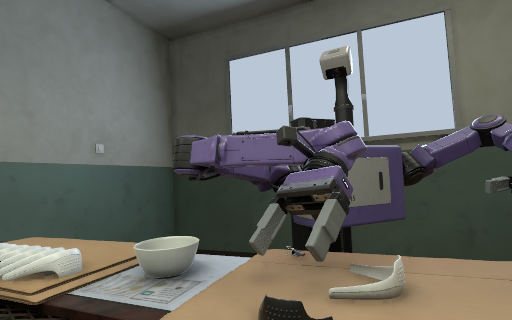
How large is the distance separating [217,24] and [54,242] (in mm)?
3205

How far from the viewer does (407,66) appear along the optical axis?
2.641m

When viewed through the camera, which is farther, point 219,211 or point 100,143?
point 219,211

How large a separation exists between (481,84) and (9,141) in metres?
3.710

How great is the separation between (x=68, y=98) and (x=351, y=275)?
9.050 feet

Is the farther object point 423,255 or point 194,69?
point 194,69

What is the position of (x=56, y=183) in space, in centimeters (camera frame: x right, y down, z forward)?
(-160.7, 18.9, 230.6)

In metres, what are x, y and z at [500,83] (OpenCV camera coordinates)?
(2.024, -0.633, 2.371)

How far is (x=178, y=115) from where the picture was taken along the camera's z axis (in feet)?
11.944

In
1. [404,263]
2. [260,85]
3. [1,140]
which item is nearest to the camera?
[404,263]

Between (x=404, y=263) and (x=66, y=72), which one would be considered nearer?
(x=404, y=263)

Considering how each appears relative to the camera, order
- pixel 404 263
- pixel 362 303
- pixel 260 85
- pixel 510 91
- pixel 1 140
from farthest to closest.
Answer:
pixel 260 85
pixel 510 91
pixel 1 140
pixel 404 263
pixel 362 303

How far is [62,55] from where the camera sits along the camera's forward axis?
242.6cm

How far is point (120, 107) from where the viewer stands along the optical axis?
9.671ft

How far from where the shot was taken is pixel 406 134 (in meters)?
2.589

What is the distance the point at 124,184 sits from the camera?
2924 millimetres

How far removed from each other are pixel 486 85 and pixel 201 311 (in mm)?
2991

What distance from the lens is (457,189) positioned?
2.453m

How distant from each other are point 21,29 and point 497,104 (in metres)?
3.805

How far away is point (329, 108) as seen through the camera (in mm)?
2901

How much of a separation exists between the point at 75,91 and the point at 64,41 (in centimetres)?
42.2

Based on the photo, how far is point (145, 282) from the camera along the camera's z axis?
0.459m

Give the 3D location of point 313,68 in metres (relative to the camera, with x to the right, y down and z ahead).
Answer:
(0.599, -0.953, 2.983)
